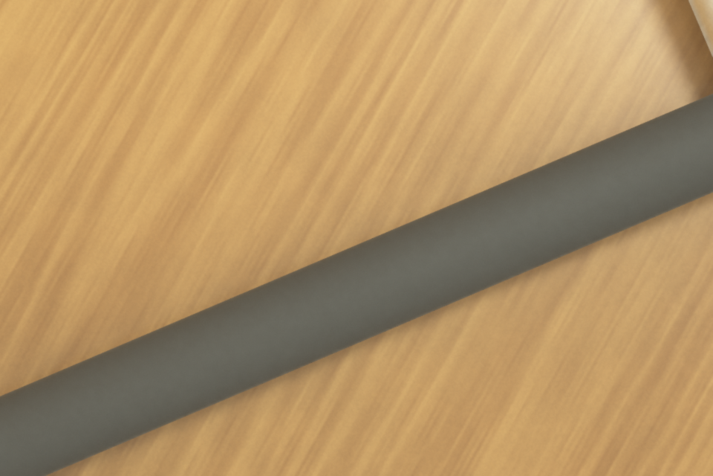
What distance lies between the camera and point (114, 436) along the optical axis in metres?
0.493

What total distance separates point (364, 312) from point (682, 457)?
0.334 feet

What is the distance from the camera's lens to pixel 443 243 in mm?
489

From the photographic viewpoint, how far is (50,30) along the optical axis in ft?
1.690

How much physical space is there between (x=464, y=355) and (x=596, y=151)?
0.227ft

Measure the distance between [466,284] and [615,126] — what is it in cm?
6.6

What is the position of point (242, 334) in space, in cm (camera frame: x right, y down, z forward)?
(-3.1, 2.6, 48.9)

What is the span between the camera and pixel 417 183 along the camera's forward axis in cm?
51.4

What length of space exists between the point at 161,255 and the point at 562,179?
115mm

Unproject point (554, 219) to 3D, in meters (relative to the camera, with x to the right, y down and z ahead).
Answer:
(0.053, -0.005, 0.489)

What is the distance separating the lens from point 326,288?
490 mm

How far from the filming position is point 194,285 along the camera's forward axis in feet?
1.687

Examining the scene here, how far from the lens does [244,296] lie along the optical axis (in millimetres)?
496

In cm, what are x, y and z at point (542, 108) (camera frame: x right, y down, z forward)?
(5.3, -3.7, 51.5)

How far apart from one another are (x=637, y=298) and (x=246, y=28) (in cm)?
13.4

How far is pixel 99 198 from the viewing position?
0.515m

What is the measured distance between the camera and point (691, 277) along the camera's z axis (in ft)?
1.686

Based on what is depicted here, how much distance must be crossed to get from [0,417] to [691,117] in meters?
0.203
